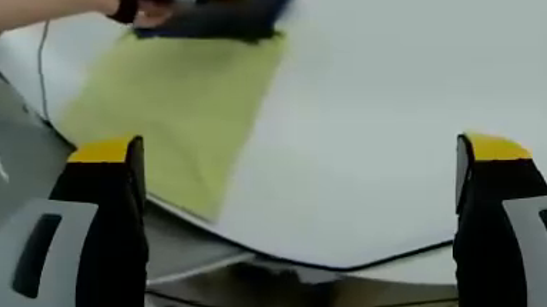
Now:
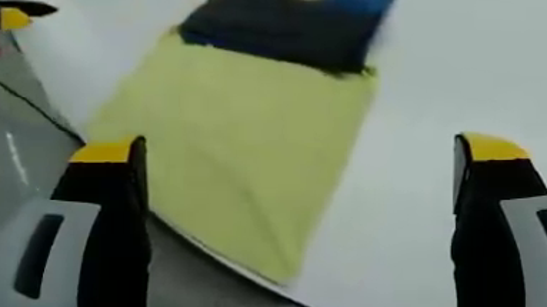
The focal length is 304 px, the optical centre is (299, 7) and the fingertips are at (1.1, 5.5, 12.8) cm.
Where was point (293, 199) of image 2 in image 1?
[216, 145]
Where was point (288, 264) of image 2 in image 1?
[213, 198]
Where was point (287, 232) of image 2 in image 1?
[212, 173]
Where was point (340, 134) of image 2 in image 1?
[253, 89]
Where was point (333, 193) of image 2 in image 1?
[248, 138]
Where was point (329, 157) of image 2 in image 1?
[244, 109]
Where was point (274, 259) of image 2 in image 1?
[202, 197]
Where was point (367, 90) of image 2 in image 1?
[277, 51]
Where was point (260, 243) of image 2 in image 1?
[191, 185]
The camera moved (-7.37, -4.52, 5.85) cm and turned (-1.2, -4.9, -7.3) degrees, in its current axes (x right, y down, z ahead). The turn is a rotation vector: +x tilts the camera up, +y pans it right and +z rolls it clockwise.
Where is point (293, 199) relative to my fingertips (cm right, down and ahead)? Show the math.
In image 1: (216, 145)
Lens distortion: too large to triangulate
Depth by eye ≈ 23.2 cm
Right of the camera ≈ -0.5 cm
Down from the camera ≈ 17.1 cm
From the fingertips = (right, down, depth) − fingertips = (-0.5, 17.1, 23.2) − (1.1, 5.5, 12.8) = (-1.6, 11.6, 10.4) cm
Is that point where the fingertips would close? no
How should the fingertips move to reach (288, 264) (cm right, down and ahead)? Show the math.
In image 1: (213, 198)
Lens distortion: too large to triangulate
Depth by eye ≈ 18.2 cm
Right of the camera ≈ -0.9 cm
Down from the camera ≈ 21.1 cm
From the fingertips = (right, down, depth) − fingertips = (-0.9, 21.1, 18.2) − (1.1, 5.5, 12.8) = (-2.0, 15.6, 5.4) cm
Is that point where the fingertips would close? no
